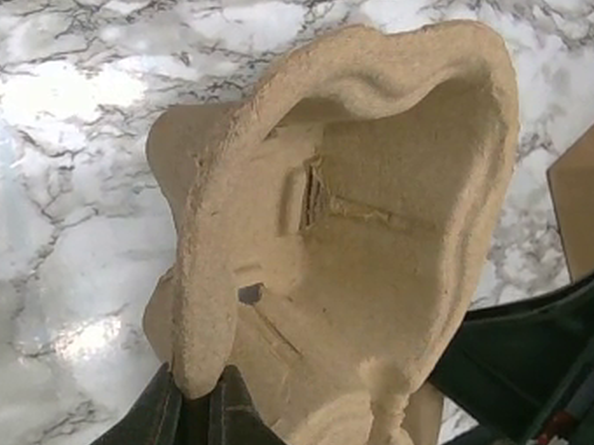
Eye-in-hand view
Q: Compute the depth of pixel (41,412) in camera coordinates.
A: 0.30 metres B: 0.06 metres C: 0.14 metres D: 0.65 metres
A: A
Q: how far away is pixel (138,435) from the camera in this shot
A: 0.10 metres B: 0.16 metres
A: A
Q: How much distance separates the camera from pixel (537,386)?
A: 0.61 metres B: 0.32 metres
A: B
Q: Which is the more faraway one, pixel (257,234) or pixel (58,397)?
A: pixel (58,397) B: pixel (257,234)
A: A
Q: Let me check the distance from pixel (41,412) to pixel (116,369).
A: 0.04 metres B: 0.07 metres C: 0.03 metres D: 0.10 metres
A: A
